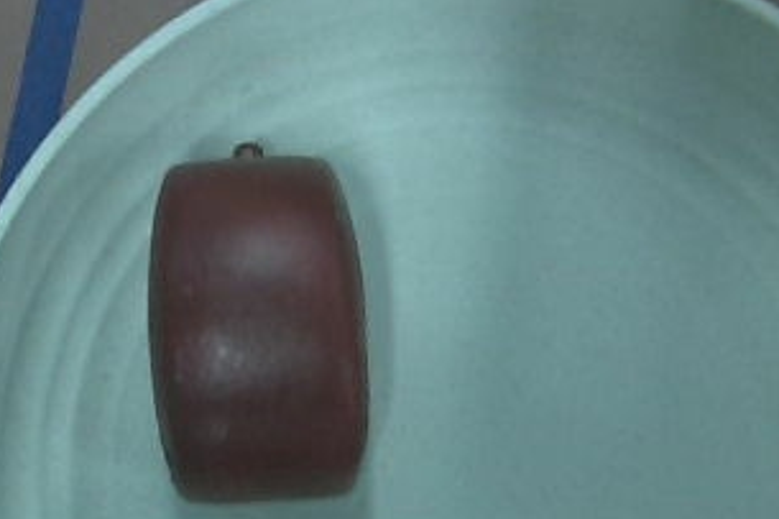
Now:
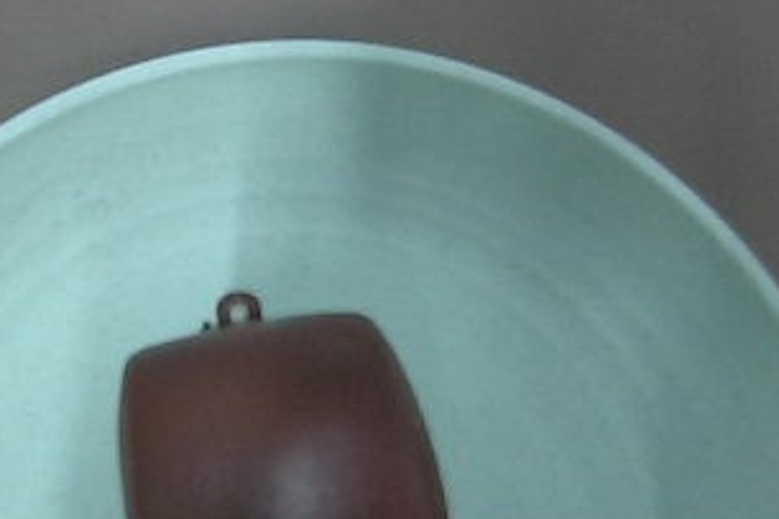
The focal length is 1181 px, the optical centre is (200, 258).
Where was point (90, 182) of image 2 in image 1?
[258, 78]
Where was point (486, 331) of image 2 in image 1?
[648, 214]
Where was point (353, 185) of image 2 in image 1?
[513, 75]
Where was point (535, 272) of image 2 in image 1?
[698, 155]
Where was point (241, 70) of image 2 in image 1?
out of view
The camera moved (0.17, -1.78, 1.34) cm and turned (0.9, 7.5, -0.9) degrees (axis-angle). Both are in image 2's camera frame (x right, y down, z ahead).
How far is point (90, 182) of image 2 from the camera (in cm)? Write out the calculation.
Same point in image 1: (258, 78)
Lens distortion: small
Corrected for the turn = (258, 78) rotated by (-0.9, -7.5, 0.9) degrees = (106, 96)
Shift in y = 96 - 182 = -86 px
Pixels from centre = 96 - 258 = -162 px
Depth = (focal length * move down - pixels from centre * move ahead) / shift = (1181 * (-1.78) - (-162) * 1.34) / (-86) = (-2102.18 - (-217.08)) / (-86) = -1885.1 / (-86) = 21.9 cm
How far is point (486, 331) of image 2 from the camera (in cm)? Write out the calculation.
Same point in image 1: (648, 214)
Lens distortion: small
Corrected for the turn = (648, 214) rotated by (-0.9, -7.5, 0.9) degrees = (479, 240)
Shift in y = 240 - 331 = -91 px
Pixels from centre = 240 - 258 = -18 px
Depth = (focal length * move down - pixels from centre * move ahead) / shift = (1181 * (-1.78) - (-18) * 1.34) / (-91) = (-2102.18 - (-24.12)) / (-91) = -2078.06 / (-91) = 22.8 cm
